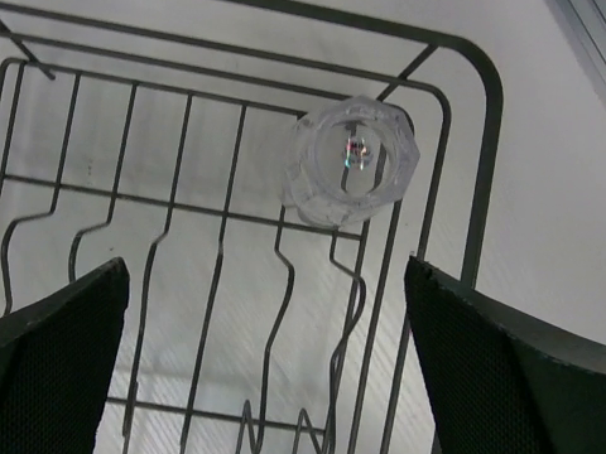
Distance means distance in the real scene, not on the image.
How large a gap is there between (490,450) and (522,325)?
0.024 m

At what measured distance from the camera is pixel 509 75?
0.301 m

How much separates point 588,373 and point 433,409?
6.5 centimetres

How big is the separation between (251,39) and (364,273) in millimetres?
150

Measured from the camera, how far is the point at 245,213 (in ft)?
0.906

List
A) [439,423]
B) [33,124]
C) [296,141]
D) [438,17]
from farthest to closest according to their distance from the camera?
[438,17], [33,124], [296,141], [439,423]

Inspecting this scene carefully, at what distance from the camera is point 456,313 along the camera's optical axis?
109 millimetres

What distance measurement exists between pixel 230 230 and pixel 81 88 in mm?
118

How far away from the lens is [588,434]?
0.065m

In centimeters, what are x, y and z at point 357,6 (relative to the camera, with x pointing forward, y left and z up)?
(28.7, -3.2, 13.0)

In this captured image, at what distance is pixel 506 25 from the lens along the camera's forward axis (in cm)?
29.9

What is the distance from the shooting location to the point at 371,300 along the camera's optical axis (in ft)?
0.957

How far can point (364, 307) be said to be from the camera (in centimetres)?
29.1

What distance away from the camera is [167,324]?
0.275 m

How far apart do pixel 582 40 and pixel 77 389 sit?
33.7cm

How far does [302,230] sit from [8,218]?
166mm

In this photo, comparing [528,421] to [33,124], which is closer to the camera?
[528,421]

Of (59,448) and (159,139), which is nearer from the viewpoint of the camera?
(59,448)

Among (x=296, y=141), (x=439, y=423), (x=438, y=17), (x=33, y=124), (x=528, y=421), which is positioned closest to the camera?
(x=528, y=421)

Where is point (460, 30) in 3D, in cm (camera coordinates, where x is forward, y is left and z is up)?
(29.6, -9.4, 11.8)

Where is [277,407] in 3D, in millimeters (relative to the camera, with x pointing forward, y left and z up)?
(283, 15, -102)

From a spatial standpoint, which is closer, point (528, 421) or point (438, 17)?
point (528, 421)

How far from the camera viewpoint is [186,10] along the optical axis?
0.904 feet
